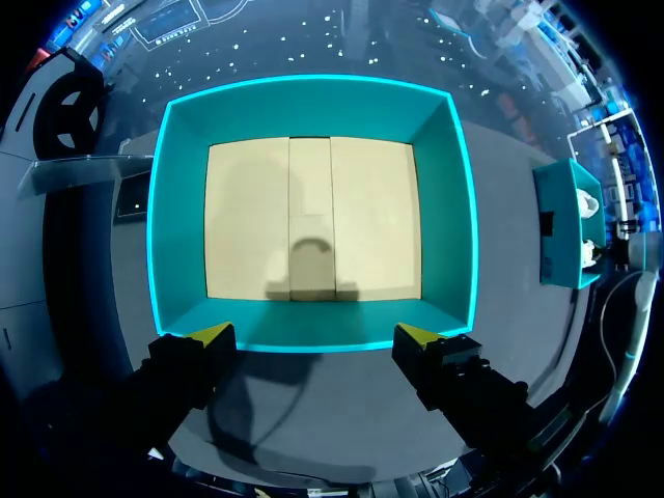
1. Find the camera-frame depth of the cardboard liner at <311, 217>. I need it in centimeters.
I'd estimate 32.9 cm.
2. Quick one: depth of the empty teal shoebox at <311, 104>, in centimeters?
24.3 cm, roughly.
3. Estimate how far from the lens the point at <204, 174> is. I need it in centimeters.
Roughly 31.9 cm from the viewpoint.
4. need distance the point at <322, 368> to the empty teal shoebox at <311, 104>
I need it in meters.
~0.408 m
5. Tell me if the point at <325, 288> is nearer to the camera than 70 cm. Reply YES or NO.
YES
